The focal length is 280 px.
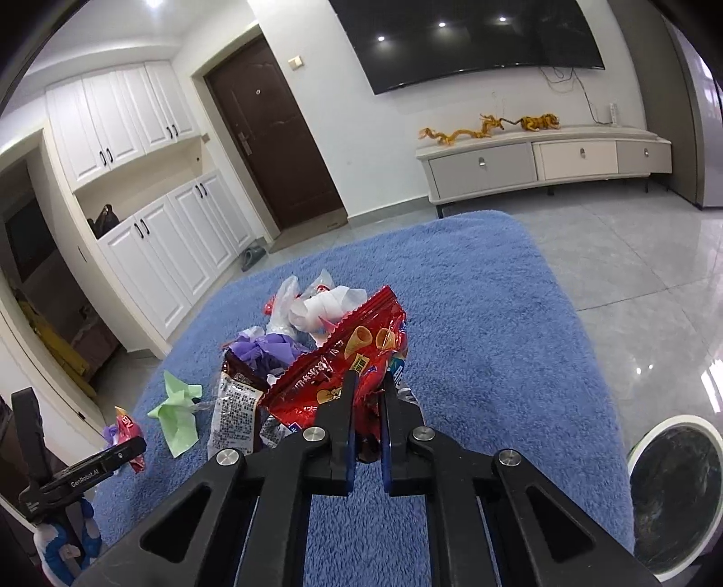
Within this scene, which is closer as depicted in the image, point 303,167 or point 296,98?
point 296,98

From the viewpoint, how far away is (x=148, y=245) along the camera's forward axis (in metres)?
1.446

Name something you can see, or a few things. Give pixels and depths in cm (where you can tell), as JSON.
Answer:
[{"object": "round white-rimmed bin", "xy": [673, 488]}, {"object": "TV cabinet", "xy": [542, 158], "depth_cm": 110.1}, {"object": "red snack bag", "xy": [344, 366], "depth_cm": 12.2}, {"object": "rug", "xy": [488, 325], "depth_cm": 20.8}]

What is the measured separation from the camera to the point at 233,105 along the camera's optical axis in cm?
189.7

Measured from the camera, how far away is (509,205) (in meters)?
1.364

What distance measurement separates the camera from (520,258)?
25.2cm

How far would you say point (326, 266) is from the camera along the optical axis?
0.403m

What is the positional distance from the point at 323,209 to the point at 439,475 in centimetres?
264.2

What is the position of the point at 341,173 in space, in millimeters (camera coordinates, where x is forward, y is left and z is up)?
(1682, 168, 879)

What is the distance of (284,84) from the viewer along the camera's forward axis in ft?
5.721

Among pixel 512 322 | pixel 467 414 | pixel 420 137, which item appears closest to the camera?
pixel 467 414

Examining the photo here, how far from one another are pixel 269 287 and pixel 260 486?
15.75 inches

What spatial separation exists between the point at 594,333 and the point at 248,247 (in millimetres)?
2640

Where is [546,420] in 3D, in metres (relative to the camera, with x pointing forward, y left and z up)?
(0.133, -0.108, -0.068)

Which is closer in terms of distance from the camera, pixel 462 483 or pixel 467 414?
pixel 462 483

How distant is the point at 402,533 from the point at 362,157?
1810 millimetres

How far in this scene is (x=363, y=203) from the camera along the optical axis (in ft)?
5.923

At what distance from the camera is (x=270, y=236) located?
2.563 meters
